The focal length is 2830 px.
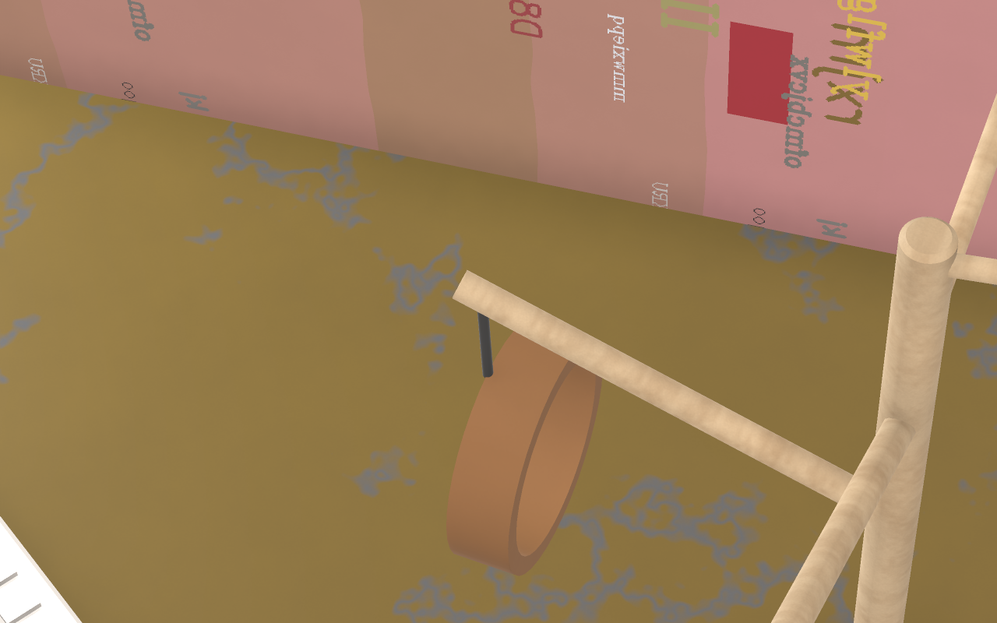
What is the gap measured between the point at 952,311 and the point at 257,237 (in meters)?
0.317

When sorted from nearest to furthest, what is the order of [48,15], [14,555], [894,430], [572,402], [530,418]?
[894,430] < [530,418] < [572,402] < [14,555] < [48,15]

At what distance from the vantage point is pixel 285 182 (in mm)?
1318

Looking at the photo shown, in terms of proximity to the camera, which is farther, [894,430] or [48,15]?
[48,15]

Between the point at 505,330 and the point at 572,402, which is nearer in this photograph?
the point at 572,402

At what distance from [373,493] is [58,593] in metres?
0.140

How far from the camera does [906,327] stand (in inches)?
34.20

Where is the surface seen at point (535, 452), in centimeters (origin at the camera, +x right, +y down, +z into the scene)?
(1.4, 5.4, 107.6)

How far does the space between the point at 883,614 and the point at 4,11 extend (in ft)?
1.784

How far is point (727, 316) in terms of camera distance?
1.262m

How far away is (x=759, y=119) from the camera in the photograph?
123.0 centimetres

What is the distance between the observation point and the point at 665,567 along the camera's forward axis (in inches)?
46.75

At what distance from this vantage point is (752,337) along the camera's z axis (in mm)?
1255

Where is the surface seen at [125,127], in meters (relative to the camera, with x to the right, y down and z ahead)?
(-0.177, -0.087, 1.342)

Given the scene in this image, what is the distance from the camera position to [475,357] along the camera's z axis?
1255 mm

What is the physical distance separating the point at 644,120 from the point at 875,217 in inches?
4.41

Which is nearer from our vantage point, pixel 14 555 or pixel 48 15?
pixel 14 555

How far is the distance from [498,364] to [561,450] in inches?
3.15

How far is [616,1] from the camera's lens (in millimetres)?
1195

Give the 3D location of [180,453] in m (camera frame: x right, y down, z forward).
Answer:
(-0.138, 0.062, 1.232)

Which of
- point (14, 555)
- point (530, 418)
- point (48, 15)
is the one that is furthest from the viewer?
point (48, 15)

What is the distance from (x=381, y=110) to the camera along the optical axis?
130.1cm

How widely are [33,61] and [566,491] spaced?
416 millimetres
